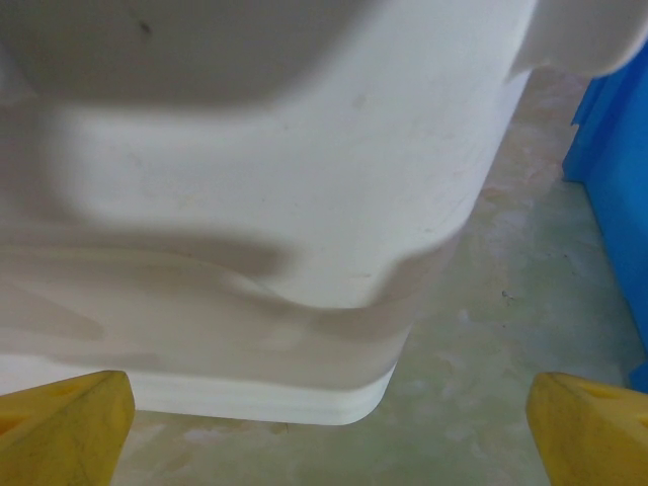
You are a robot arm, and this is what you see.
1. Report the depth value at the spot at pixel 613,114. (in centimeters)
around 19.6 centimeters
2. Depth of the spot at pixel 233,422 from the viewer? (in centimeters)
around 15.8 centimeters
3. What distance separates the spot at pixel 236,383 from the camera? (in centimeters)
around 12.4 centimeters
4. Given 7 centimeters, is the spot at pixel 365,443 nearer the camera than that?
no
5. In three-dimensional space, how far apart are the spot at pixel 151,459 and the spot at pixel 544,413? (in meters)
around 0.138 meters
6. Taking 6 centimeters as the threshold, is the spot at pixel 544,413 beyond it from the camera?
yes
